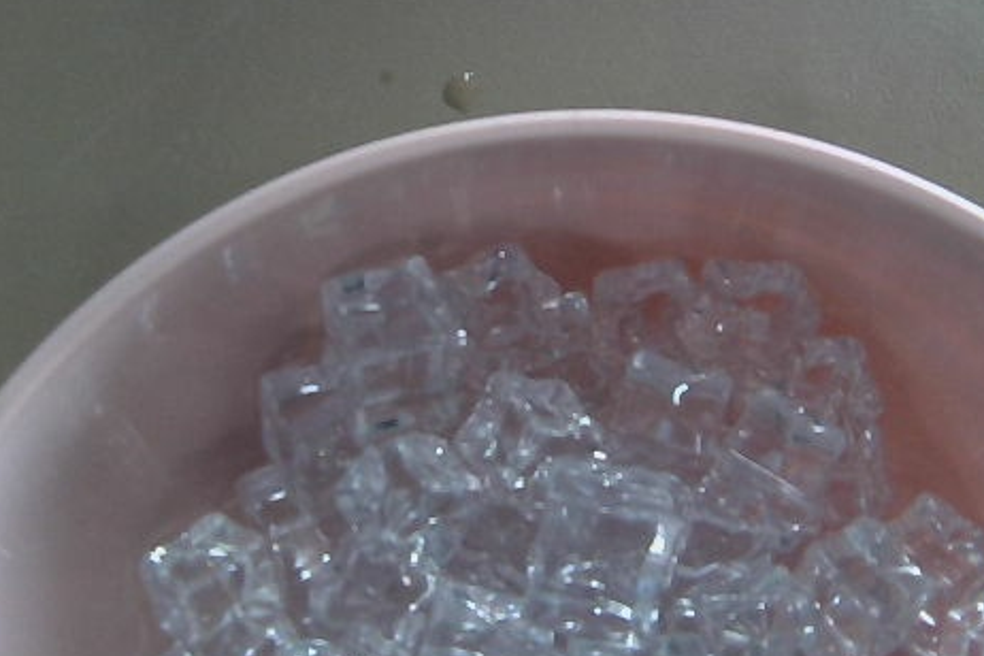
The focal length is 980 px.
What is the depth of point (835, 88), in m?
0.23
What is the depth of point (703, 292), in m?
0.18
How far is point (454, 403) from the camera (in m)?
0.18
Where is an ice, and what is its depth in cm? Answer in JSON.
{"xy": [527, 422], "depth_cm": 18.5}
